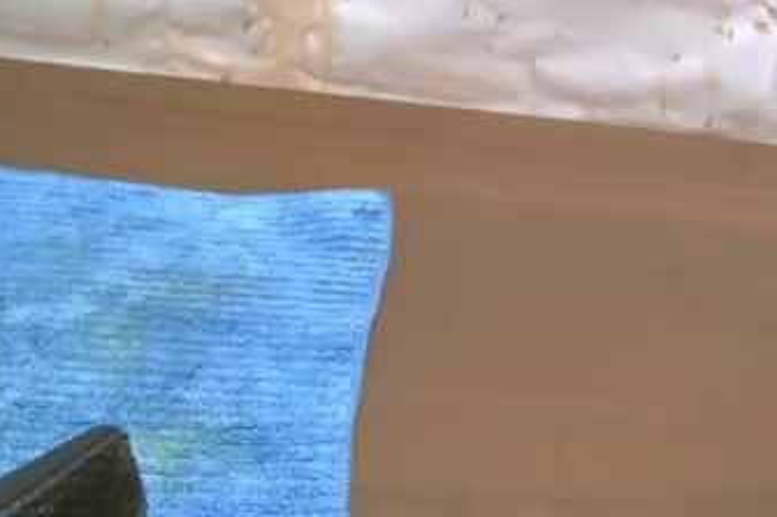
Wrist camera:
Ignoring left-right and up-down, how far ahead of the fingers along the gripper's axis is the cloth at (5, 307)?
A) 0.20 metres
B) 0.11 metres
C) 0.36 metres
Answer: A)
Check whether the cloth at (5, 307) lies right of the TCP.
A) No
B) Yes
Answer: A)
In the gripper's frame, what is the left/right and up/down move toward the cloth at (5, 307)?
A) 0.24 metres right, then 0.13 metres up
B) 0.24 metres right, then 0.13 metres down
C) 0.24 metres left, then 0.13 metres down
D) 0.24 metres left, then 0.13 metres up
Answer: C)
